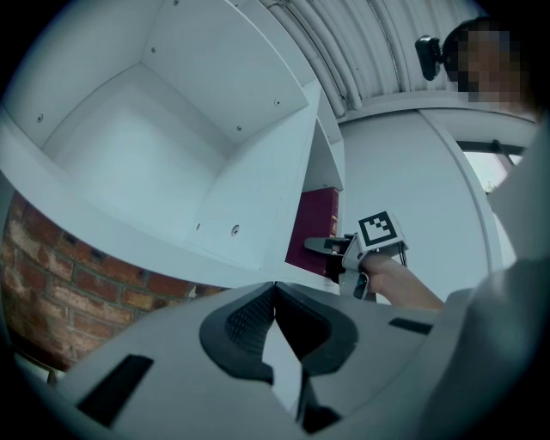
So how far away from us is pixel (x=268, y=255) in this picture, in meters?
approximately 0.106 meters

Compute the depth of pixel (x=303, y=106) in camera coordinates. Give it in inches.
approximately 8.3 inches

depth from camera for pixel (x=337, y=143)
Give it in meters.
approximately 0.525 meters

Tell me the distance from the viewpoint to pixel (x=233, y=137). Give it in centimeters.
approximately 32.9 centimeters

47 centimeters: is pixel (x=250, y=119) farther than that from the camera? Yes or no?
no

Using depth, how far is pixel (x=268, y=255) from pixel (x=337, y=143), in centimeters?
approximately 64.3 centimeters

